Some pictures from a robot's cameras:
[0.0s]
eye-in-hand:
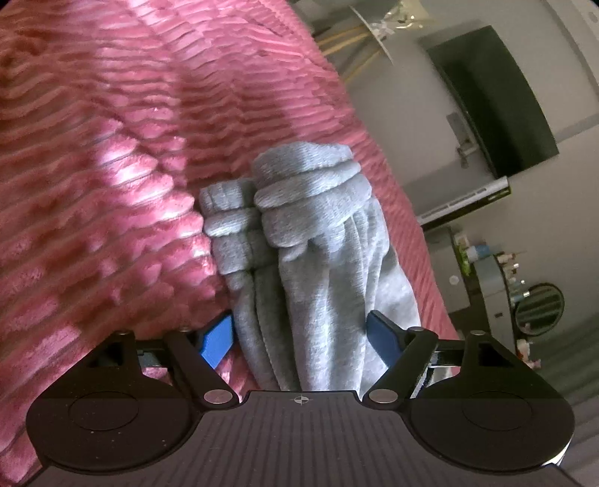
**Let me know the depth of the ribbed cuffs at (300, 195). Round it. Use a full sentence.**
As far as I can tell, the ribbed cuffs at (300, 195) are 0.14 meters from the camera.

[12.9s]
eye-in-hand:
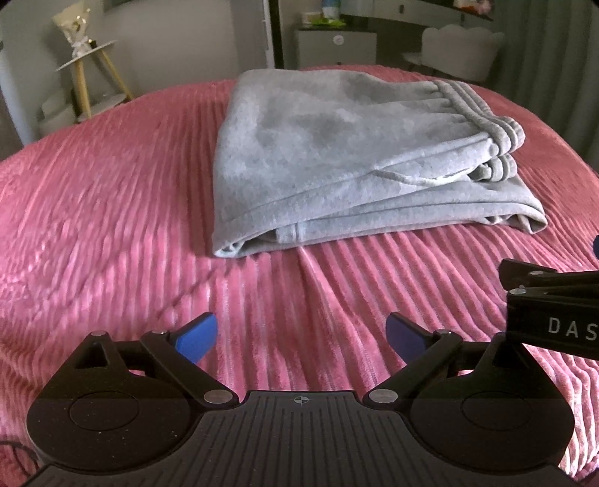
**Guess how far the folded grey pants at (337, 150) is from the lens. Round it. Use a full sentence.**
The folded grey pants at (337, 150) have a depth from the camera of 0.24 meters.

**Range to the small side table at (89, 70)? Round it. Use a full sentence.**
The depth at the small side table at (89, 70) is 1.29 meters.

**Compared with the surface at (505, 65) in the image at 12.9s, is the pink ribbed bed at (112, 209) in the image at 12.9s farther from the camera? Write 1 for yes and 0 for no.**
0

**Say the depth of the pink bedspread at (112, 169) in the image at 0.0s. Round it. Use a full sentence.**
The z-distance from the camera to the pink bedspread at (112, 169) in the image at 0.0s is 0.11 meters.

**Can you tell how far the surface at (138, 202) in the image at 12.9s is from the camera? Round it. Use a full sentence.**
The z-distance from the camera to the surface at (138, 202) in the image at 12.9s is 0.27 meters.

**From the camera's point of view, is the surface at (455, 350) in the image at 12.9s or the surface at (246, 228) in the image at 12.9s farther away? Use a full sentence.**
Between the surface at (246, 228) in the image at 12.9s and the surface at (455, 350) in the image at 12.9s, the greater distance from the camera belongs to the surface at (246, 228) in the image at 12.9s.

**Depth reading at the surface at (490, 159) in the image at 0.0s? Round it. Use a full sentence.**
The surface at (490, 159) in the image at 0.0s sits 1.45 meters from the camera.

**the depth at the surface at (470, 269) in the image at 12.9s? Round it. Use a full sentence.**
The distance between the lens and the surface at (470, 269) in the image at 12.9s is 0.20 meters.

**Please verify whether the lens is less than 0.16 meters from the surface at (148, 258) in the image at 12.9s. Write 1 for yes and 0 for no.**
0

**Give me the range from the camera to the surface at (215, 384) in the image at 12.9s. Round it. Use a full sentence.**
Seen from the camera, the surface at (215, 384) in the image at 12.9s lies at a depth of 0.07 meters.

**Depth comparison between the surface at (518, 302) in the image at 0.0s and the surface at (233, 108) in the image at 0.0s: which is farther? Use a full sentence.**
From the camera's viewpoint, the farther of the surface at (518, 302) in the image at 0.0s and the surface at (233, 108) in the image at 0.0s is the surface at (518, 302) in the image at 0.0s.

